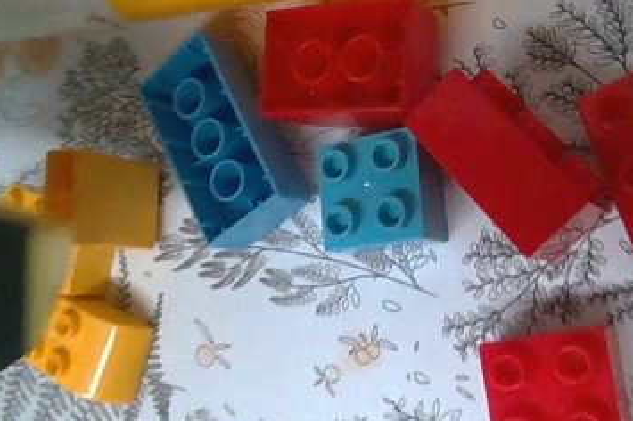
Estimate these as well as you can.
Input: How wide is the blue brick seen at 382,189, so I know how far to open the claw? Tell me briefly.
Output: The blue brick seen at 382,189: about 0.034 m.
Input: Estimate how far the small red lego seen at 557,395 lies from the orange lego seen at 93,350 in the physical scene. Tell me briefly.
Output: approx 0.165 m
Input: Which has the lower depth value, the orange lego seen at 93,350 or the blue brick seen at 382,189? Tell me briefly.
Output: Should be the blue brick.
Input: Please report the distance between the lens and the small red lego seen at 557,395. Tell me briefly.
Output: I'd say 0.171 m.
